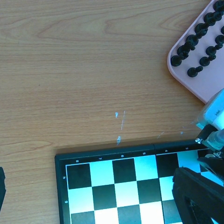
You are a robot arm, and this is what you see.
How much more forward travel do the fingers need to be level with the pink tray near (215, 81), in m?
0.215
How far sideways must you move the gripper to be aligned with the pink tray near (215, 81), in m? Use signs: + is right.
+0.204
